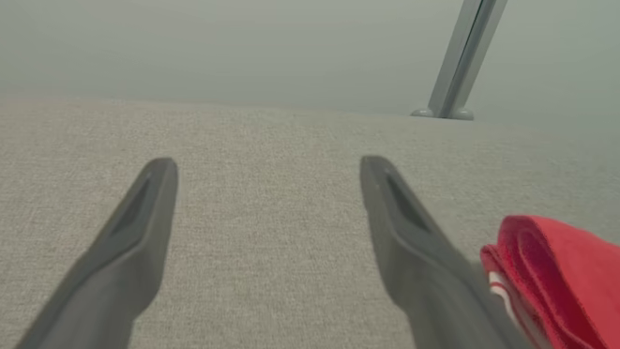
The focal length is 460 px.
What's the depth to the surface at (x=56, y=202)?
[1] 15in
[2] 10in
[3] 22in
=> 2
How far is the surface at (x=140, y=23) from me, looking through this camera?
[1] 46in
[2] 23in
=> 2
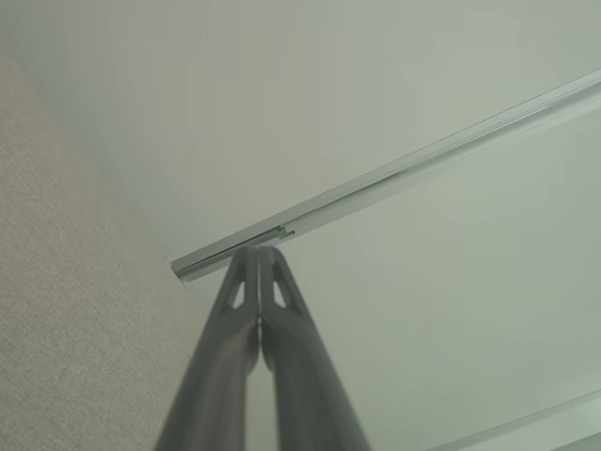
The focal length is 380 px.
What's the depth to the surface at (x=564, y=91)?
[1] 7in
[2] 4in
[3] 27in
[4] 14in
=> 3
How far is the surface at (x=53, y=25) from me, looking through this camera?
[1] 32in
[2] 21in
=> 2
